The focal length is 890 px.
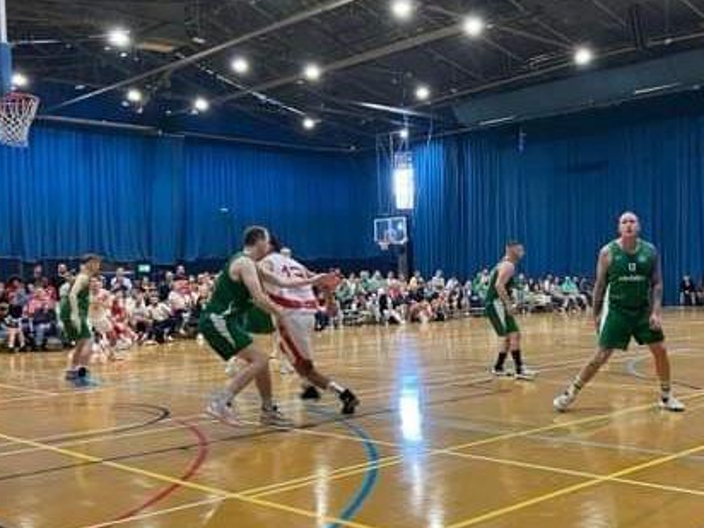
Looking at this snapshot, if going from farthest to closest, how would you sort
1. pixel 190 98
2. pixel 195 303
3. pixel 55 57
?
pixel 190 98 → pixel 55 57 → pixel 195 303

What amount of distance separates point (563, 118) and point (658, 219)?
19.3 ft

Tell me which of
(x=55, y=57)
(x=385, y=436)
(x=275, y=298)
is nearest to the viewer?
(x=385, y=436)

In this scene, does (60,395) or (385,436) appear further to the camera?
(60,395)

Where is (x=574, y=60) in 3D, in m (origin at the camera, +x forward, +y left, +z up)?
(29.34, -7.46, 6.81)

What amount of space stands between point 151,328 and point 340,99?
14376 mm

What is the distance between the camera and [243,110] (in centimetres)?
3698

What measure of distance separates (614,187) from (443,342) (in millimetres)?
18309

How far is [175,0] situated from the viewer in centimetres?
2385

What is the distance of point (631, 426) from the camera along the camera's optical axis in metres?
7.53

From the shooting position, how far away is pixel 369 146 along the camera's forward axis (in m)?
41.7

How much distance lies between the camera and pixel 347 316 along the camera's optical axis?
97.6 feet

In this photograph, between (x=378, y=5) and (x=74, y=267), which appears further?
(x=74, y=267)

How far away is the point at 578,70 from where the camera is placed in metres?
31.9

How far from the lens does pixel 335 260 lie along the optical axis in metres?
40.6

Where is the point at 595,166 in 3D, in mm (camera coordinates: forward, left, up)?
(35371, -9840, 3942)

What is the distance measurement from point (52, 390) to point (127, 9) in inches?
574

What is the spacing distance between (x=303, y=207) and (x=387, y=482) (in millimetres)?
34276

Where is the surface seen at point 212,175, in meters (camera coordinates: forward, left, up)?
(36.69, 5.64, 3.62)

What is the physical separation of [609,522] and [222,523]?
6.93 ft

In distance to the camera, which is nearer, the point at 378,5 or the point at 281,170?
the point at 378,5

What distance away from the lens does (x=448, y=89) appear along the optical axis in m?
34.7

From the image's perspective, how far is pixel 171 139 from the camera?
3532 cm
